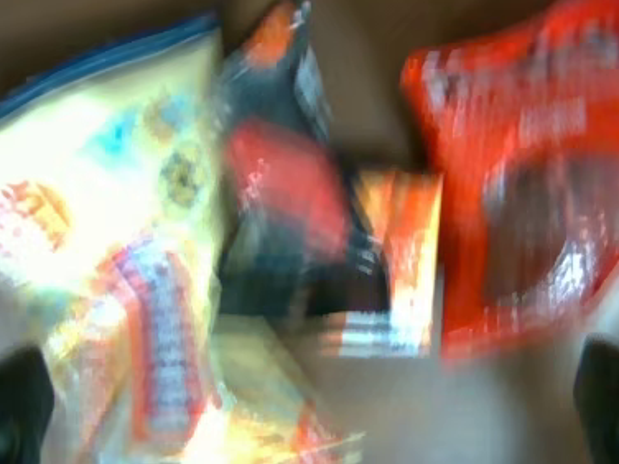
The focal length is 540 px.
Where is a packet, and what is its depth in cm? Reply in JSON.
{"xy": [522, 96], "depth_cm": 21.4}
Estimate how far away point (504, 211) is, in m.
0.235
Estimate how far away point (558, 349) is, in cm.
28.8
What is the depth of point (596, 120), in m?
0.217
